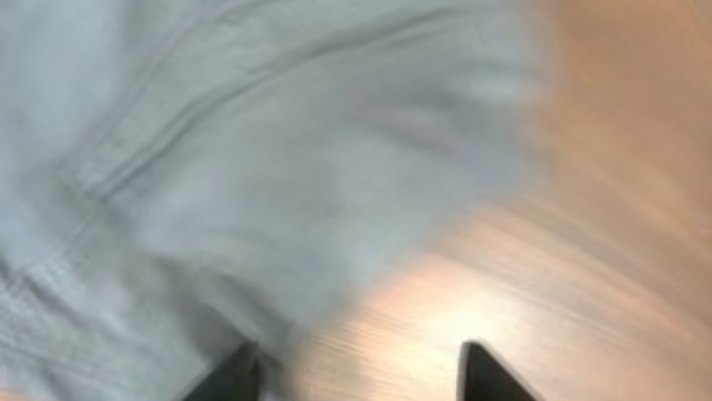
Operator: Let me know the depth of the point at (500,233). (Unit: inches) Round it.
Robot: 14 in
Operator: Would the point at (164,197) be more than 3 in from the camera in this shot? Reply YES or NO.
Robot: YES
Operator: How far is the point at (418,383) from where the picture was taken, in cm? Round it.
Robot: 33 cm
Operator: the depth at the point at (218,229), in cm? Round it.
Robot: 19 cm
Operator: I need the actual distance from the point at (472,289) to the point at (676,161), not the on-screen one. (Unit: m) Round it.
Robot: 0.23 m
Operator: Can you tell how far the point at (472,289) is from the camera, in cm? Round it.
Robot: 34 cm
